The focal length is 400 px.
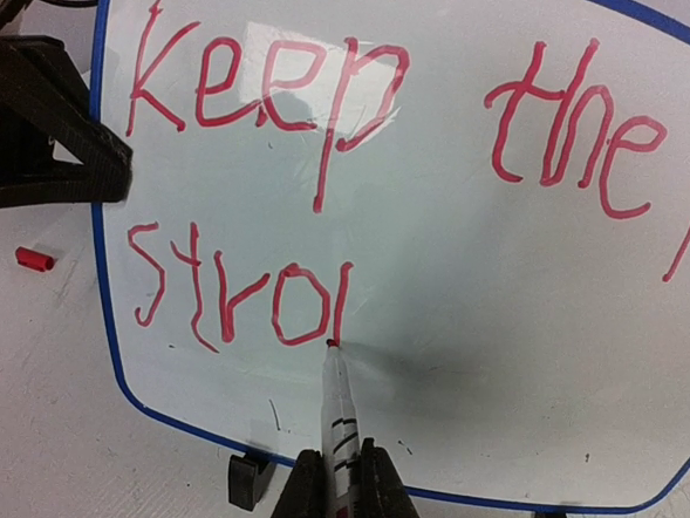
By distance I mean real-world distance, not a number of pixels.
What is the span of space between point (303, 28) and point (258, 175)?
1.86 inches

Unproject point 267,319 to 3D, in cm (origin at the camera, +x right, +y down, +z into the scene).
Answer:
(-2.8, 2.2, 14.4)

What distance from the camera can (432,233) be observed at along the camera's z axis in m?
0.12

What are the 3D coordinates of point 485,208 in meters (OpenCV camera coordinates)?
(0.041, -0.015, 0.114)

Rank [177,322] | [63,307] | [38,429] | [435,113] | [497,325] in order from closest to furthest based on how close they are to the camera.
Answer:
[435,113], [497,325], [177,322], [38,429], [63,307]

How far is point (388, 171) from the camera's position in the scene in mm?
115

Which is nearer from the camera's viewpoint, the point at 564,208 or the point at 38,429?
the point at 564,208

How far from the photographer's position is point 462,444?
0.493 feet

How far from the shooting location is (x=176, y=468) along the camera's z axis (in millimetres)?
190

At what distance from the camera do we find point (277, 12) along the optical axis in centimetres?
10.2

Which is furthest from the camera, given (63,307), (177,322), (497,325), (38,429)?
(63,307)

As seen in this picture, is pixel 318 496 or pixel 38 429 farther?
pixel 38 429

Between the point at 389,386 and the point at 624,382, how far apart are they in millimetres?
94

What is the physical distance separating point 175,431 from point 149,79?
18.4cm

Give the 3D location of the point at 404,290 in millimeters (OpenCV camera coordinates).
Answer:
(19, 10, 129)

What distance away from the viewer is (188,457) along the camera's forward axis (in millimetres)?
194

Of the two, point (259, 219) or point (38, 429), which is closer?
point (259, 219)

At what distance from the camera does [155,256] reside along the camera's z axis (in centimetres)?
14.3

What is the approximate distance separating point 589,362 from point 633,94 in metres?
0.09

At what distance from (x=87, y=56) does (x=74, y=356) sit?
534 mm

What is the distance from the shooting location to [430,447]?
154 millimetres

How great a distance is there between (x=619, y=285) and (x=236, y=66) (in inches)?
5.57

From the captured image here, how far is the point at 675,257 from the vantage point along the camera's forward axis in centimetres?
10.6
